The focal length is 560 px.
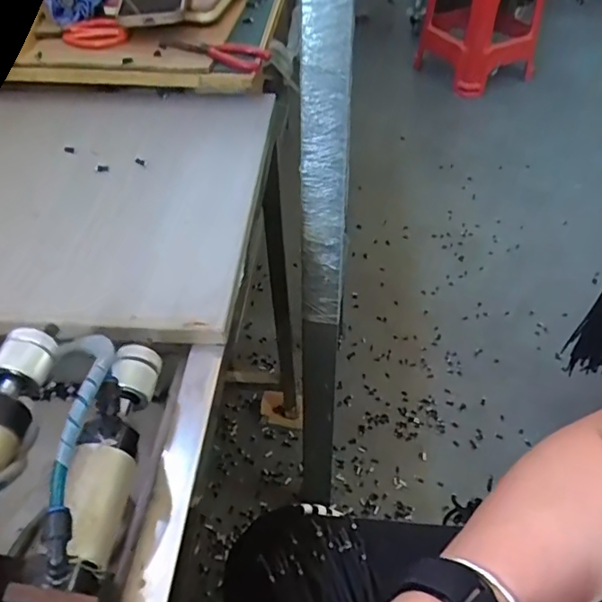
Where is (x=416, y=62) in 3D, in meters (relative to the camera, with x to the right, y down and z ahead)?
(0.454, -0.939, 2.185)

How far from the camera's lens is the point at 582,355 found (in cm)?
106.8

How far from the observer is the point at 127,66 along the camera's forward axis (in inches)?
24.40

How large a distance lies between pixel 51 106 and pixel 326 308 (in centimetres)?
39.7

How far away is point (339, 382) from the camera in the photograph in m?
1.20

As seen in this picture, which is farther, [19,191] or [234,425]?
[234,425]

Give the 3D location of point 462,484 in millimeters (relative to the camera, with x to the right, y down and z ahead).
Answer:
(302, 344, 1040)

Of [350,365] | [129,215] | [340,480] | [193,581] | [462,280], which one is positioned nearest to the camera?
[129,215]

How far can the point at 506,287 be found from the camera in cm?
138.2

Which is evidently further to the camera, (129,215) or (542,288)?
(542,288)

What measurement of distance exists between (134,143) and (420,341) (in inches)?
35.50

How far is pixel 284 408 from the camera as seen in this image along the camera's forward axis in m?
1.15

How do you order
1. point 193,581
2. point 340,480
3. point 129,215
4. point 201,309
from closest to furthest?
point 201,309, point 129,215, point 193,581, point 340,480

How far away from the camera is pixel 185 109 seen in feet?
2.03

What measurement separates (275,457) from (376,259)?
644mm

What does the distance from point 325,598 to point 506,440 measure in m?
0.78

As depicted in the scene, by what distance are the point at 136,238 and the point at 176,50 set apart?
0.28 m

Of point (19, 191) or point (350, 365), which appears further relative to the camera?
point (350, 365)

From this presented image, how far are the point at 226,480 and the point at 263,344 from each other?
347 mm

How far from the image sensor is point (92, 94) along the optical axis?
0.64 meters

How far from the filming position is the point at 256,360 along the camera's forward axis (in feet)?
4.13

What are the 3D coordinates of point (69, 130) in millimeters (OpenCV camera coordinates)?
(-247, -182, 593)

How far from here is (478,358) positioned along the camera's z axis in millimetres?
1268
